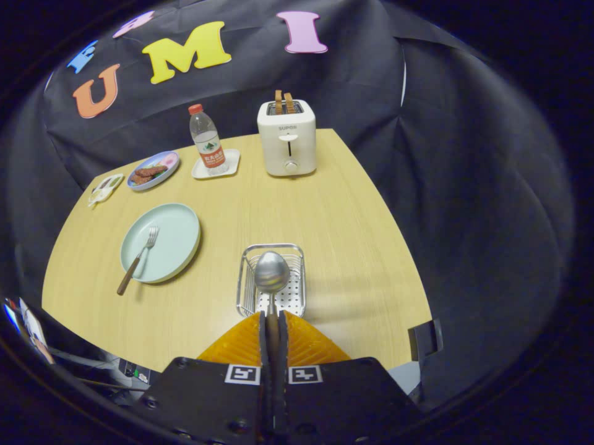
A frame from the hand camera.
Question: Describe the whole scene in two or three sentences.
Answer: A light wood-coloured table stands in front of dark fabric decorated with colourful letters. On it are a white toaster, a bottle with a red cap, a pale plate with a fork, a smaller dish of food and a metal basket. A gripper with orange fingers reaches in from the bottom of the view, holding a spoon.

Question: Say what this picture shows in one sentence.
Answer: A gripper holds a spoon over a wire basket on a light wooden table set with a plate, a bottle and a toaster.

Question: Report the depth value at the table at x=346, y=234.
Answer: Approximately 368 mm.

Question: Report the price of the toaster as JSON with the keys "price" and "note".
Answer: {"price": null, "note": "The price can't be told from the photo."}

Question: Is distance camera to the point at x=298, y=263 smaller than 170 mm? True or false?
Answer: False.

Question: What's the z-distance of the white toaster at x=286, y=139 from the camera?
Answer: Approximately 371 mm.

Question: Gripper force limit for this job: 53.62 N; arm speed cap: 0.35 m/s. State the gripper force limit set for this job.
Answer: The gripper force limit is 53.62 N.

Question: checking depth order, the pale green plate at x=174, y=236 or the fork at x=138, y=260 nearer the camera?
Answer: The fork.

